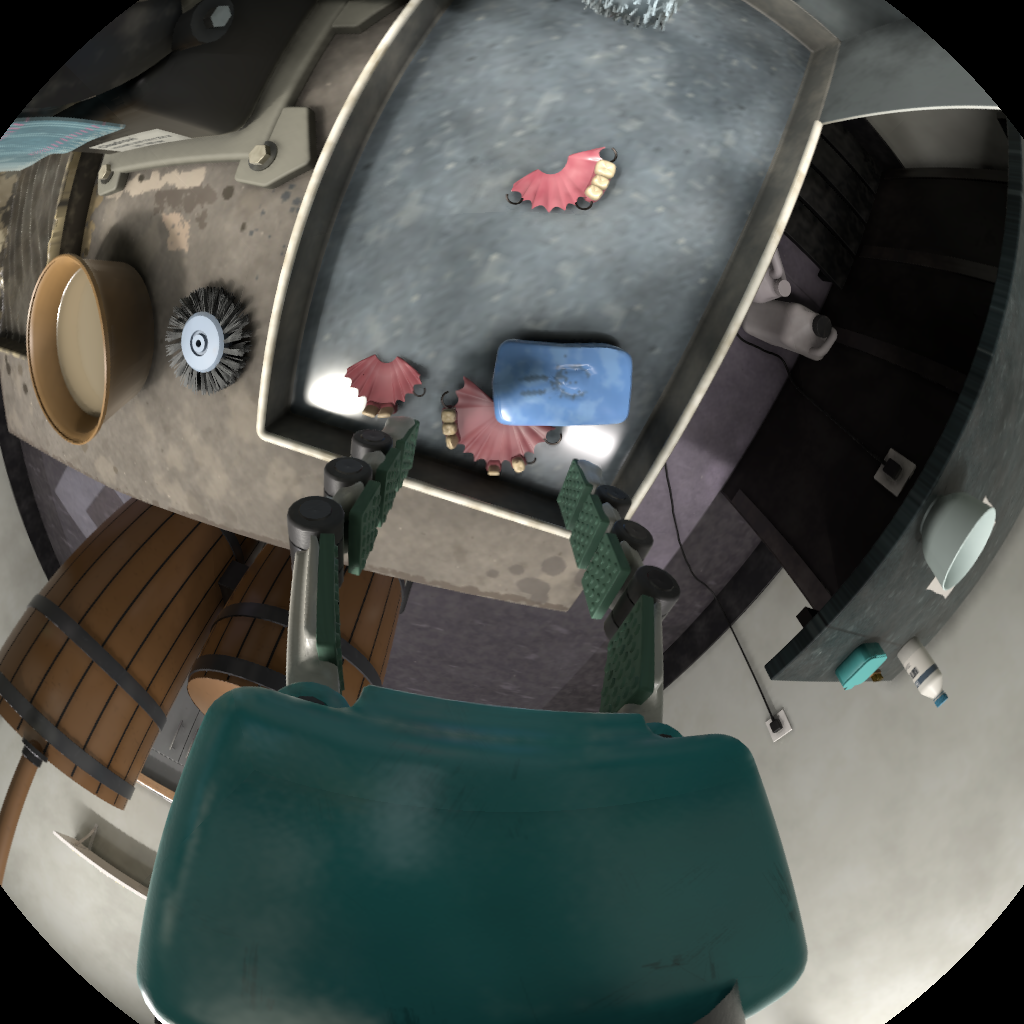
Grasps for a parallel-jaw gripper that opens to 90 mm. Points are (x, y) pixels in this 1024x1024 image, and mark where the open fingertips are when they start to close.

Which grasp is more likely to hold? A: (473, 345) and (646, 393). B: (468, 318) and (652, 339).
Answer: A

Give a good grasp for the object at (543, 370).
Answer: [[557, 435], [564, 318]]

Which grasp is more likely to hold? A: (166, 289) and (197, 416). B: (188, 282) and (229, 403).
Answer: B

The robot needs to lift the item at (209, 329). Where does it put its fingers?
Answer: [[200, 272], [223, 406]]

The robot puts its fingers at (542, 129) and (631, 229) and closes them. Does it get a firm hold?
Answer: Yes

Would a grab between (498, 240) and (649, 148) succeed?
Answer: Yes

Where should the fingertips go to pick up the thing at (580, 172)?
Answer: [[523, 225], [624, 151]]

